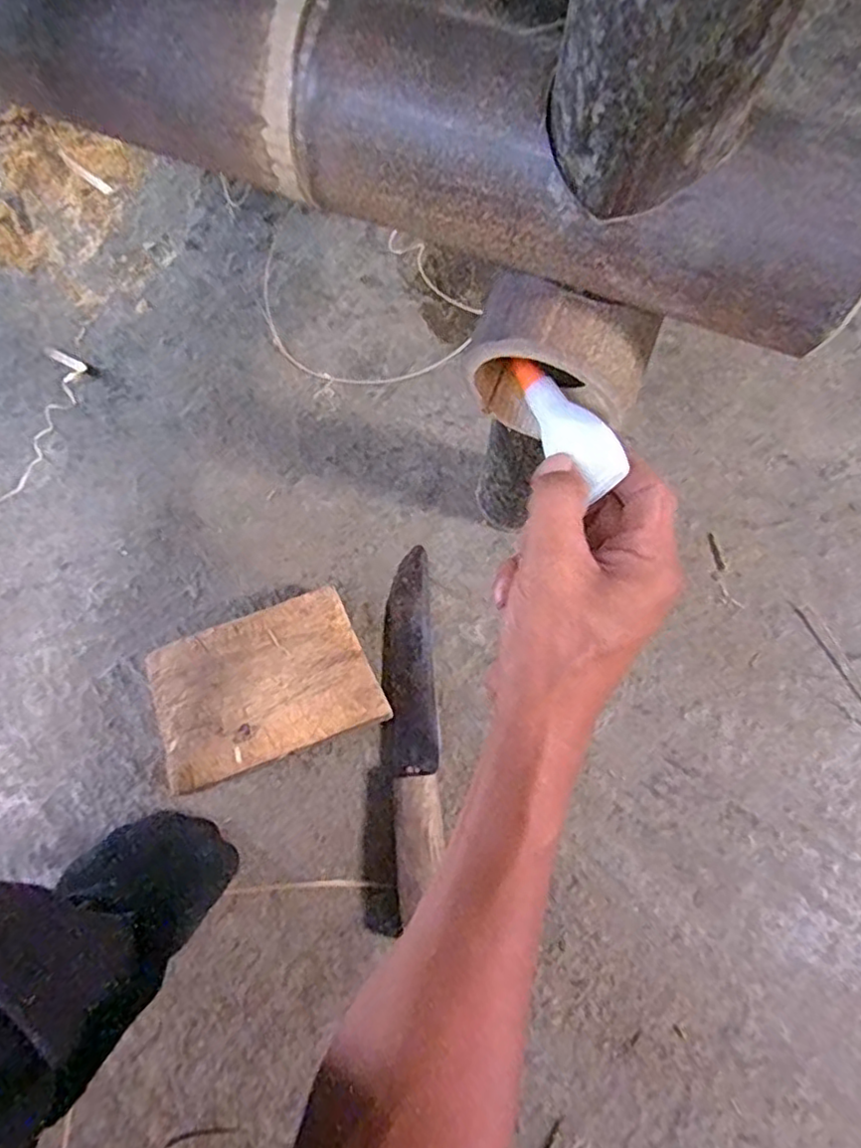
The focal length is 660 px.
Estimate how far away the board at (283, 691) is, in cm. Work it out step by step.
Edge pixels: (157, 728), (363, 649)
Actual size ≈ 17.4 cm
Apparent size = √((363 - 157)² + (728 - 649)²) = 221 px
Distance = focal length · actual size / apparent size = 660 · 17.4 / 221 = 52.0 cm
